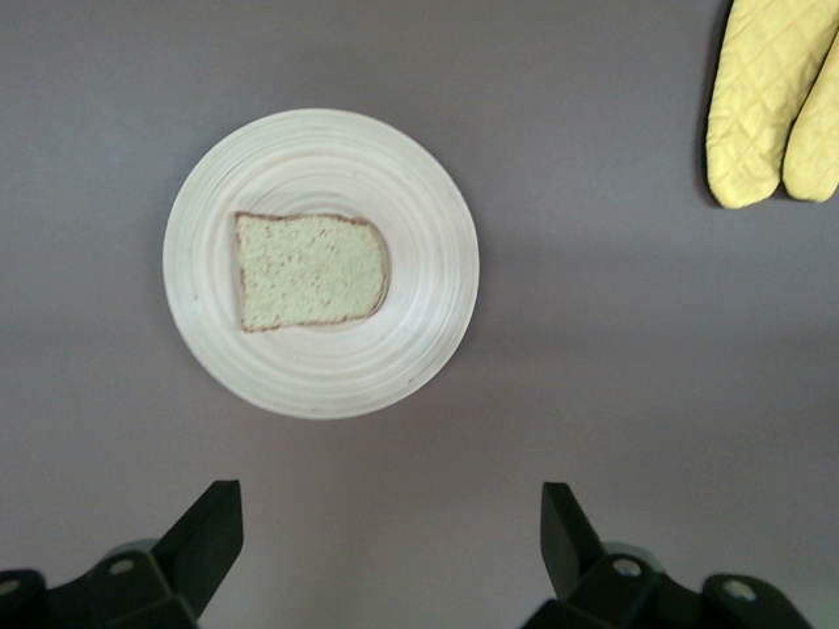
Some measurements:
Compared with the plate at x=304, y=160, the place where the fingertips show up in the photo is lower.
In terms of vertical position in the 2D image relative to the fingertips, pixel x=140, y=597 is further down.
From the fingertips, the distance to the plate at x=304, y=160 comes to 40 centimetres.
